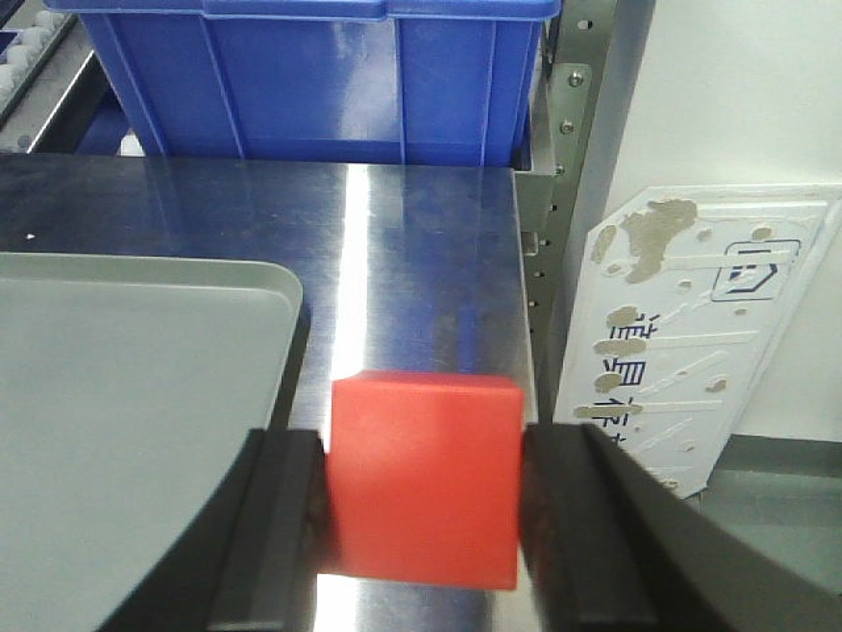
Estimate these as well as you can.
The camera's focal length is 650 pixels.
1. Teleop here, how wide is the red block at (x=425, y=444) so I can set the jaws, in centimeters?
3.2 centimeters
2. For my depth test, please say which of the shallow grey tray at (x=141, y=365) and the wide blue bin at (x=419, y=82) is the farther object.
the wide blue bin
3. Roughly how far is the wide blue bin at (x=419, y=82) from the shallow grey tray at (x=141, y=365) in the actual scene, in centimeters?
28.8 centimeters
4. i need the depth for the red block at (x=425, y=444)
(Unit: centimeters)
10.7 centimeters
